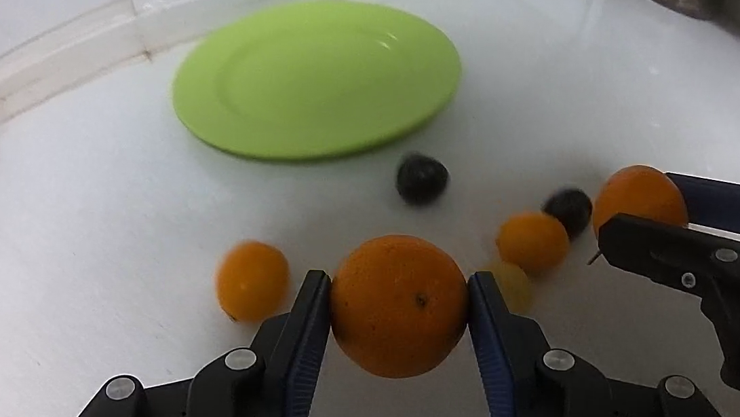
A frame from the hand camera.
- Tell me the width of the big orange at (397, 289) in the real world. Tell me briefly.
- roughly 3.6 cm
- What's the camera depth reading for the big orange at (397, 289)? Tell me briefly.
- Looks like 10.3 cm.
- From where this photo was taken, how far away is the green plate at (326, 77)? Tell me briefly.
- The camera is 30.8 cm from the green plate at (326, 77).
